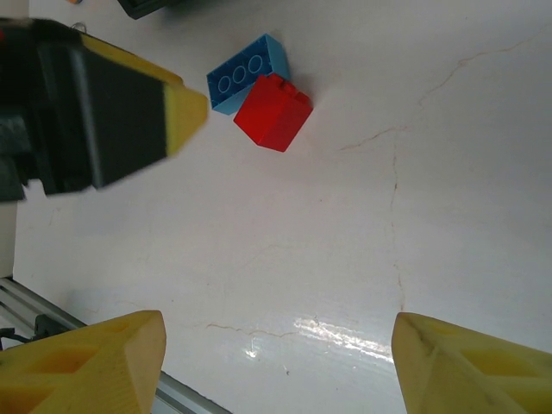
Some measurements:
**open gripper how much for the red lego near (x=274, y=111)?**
Just about 4.3 cm.

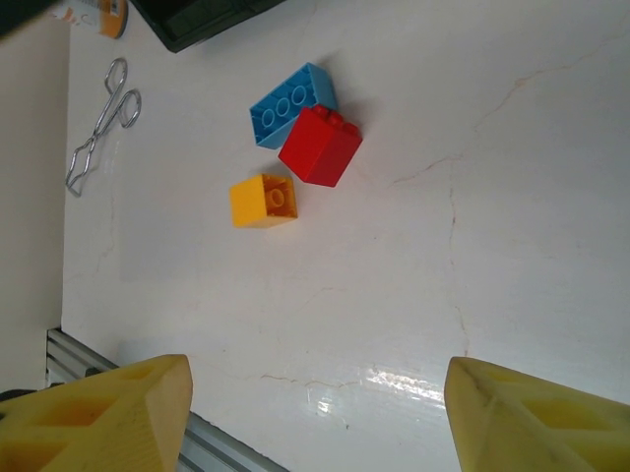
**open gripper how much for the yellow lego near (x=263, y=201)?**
Just about 4.7 cm.

